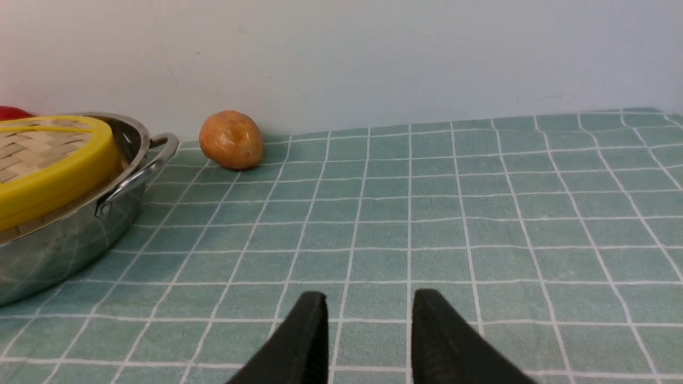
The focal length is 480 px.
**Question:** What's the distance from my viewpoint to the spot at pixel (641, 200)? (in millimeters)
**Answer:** 420

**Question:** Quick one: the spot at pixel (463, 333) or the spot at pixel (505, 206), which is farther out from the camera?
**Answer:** spot at pixel (505, 206)

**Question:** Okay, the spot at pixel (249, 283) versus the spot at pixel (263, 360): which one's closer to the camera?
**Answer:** spot at pixel (263, 360)

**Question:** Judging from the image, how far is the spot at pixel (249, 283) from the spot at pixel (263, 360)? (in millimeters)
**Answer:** 314

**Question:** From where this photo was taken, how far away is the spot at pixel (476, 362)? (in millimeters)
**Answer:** 83

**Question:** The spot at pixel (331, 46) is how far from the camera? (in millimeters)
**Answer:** 538

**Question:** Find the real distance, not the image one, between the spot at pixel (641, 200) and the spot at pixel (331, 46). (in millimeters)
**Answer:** 343

